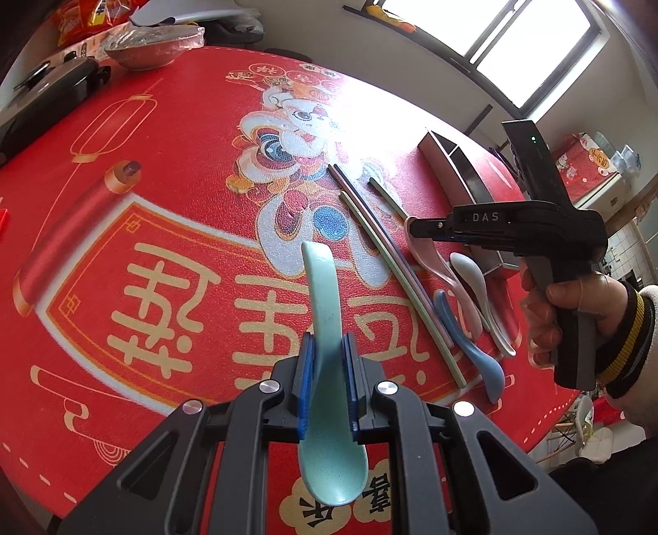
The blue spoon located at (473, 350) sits 213 millimeters from the camera.
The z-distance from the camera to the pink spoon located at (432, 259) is 248 millimeters.
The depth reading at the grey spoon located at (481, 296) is 253 millimeters.
